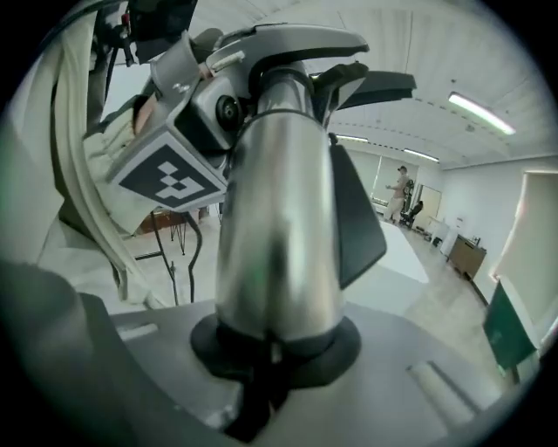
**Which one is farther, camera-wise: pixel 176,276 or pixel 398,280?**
Probably pixel 176,276.

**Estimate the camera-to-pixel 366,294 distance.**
The camera is 82 cm from pixel 366,294.

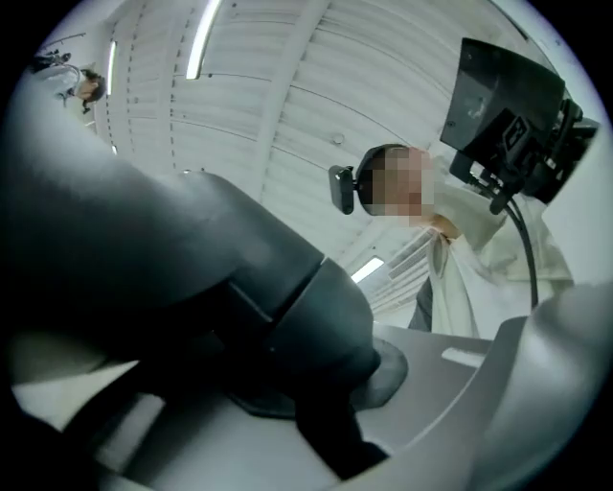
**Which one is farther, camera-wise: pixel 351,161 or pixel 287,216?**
Probably pixel 287,216.

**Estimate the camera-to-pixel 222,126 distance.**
The camera is 144 cm from pixel 222,126.

